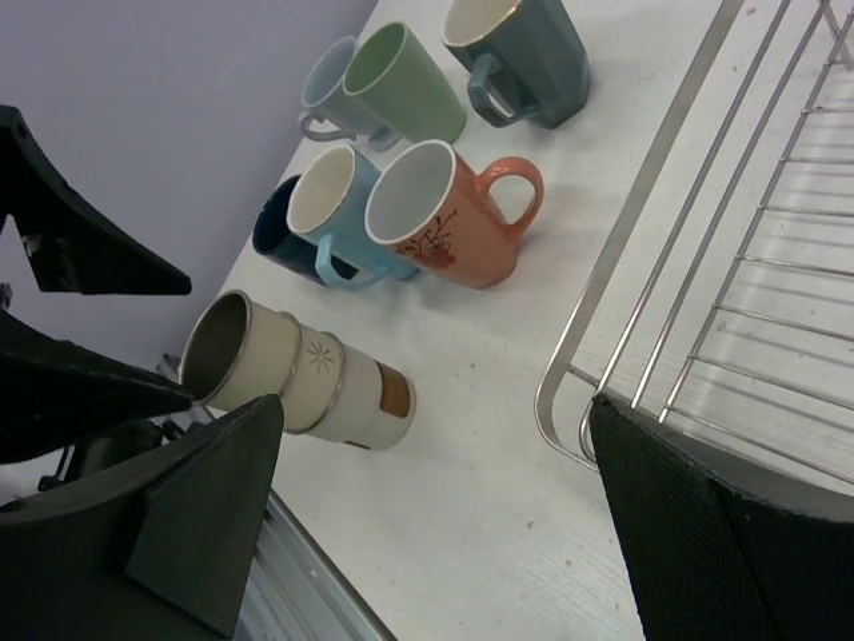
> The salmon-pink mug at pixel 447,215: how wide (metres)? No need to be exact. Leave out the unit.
0.08
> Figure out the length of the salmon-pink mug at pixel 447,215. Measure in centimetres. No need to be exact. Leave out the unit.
11
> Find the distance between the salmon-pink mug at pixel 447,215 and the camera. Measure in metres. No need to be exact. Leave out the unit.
0.33
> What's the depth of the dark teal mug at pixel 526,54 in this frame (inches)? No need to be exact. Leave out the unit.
14
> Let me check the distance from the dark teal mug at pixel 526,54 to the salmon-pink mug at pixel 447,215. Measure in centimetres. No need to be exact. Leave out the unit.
14
